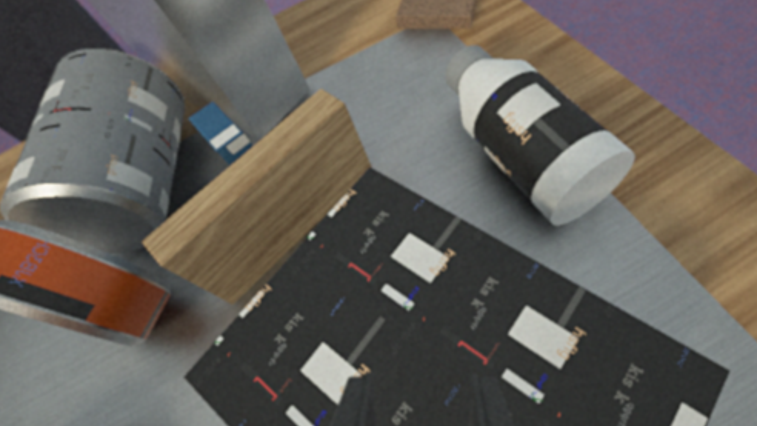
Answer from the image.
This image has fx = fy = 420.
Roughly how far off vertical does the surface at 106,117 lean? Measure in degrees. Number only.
49
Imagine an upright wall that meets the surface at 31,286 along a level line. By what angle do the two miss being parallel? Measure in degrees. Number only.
55
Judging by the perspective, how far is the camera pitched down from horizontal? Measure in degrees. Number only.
58
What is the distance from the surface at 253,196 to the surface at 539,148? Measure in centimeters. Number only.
14.2
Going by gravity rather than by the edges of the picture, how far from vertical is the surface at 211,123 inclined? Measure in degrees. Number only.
90
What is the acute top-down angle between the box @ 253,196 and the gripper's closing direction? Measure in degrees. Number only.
48
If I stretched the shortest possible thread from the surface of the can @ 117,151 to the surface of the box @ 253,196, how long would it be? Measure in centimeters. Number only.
4.1
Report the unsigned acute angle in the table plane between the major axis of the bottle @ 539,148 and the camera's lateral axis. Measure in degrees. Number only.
62
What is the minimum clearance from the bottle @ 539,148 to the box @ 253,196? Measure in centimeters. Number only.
6.0
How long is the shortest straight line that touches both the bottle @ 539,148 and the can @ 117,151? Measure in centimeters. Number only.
18.0
